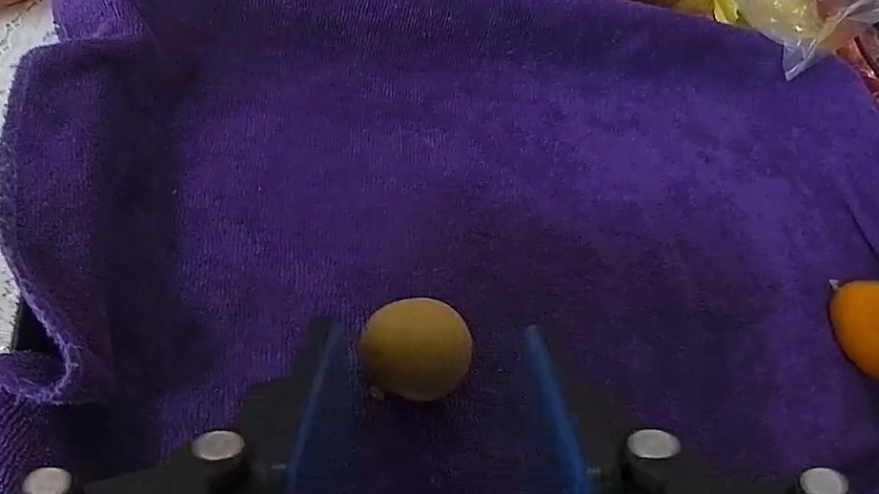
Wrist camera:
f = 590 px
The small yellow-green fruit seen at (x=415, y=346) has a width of 1.0 inches.
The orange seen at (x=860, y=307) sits 6.6 inches from the camera.
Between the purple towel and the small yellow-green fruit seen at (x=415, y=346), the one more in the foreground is the small yellow-green fruit.
